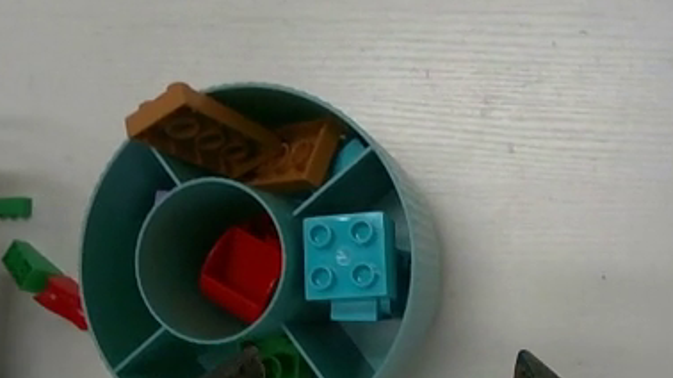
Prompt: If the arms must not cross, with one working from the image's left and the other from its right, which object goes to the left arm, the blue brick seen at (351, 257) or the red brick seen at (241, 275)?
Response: the red brick

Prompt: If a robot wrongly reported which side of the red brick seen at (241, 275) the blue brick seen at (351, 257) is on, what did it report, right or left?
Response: left

